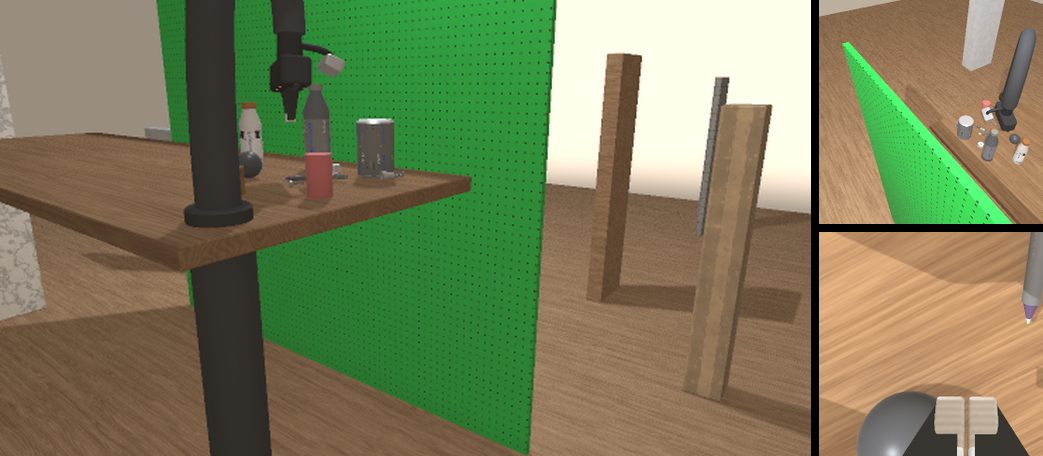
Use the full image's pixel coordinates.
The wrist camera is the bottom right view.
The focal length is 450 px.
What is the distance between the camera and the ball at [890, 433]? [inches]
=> 8.4 inches
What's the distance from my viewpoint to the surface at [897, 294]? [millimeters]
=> 220 millimeters
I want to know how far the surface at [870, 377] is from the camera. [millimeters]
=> 245 millimeters
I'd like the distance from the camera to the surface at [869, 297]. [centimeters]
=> 22.0 centimeters
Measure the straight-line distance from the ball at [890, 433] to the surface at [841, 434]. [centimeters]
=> 6.0 centimeters
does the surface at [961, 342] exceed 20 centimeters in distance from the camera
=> yep
